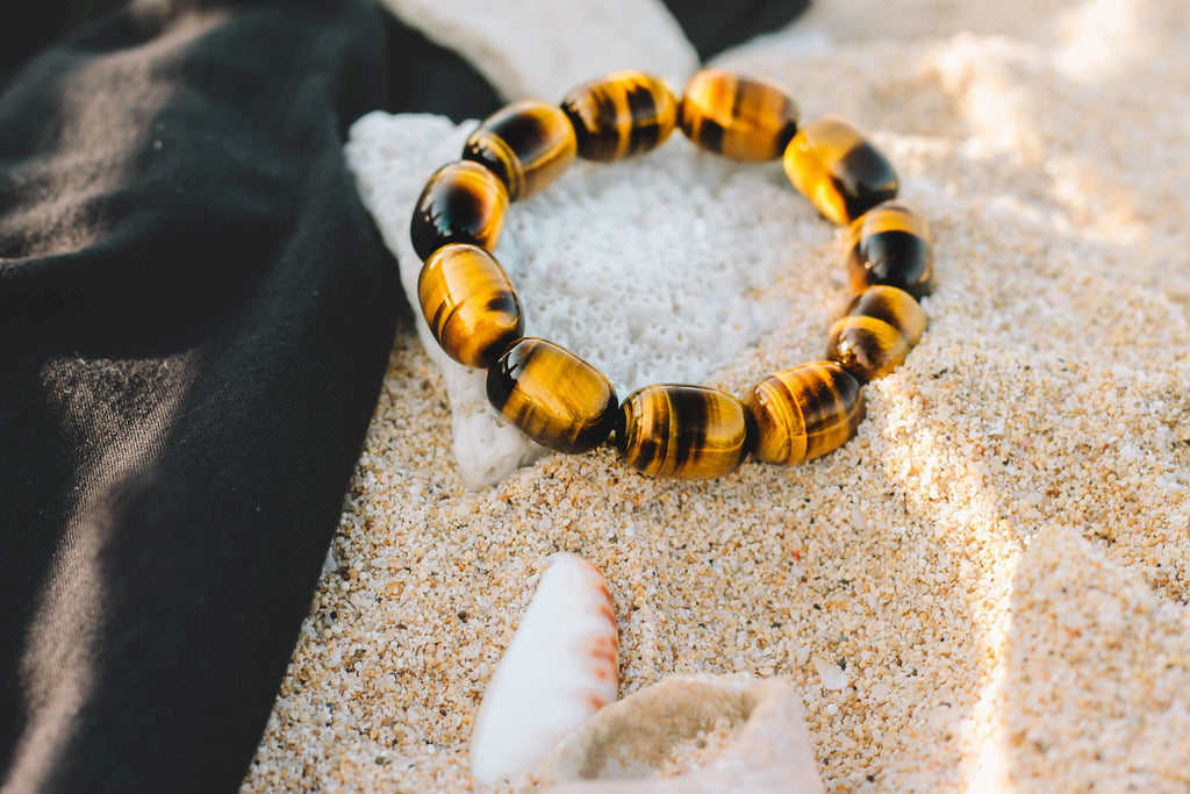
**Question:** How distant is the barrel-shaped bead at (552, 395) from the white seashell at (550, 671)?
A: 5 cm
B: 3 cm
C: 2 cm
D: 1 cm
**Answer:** B

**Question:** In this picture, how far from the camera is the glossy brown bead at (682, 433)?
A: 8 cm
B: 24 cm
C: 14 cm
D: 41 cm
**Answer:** C

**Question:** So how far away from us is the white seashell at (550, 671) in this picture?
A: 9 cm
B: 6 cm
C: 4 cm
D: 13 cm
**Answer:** D

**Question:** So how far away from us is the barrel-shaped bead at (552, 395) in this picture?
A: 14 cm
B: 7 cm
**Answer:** A

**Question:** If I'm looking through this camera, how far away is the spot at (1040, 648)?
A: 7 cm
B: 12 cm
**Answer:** B

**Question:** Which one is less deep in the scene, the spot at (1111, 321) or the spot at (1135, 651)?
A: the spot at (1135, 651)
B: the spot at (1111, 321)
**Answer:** A

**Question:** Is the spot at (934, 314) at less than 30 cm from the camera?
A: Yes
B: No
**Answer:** A

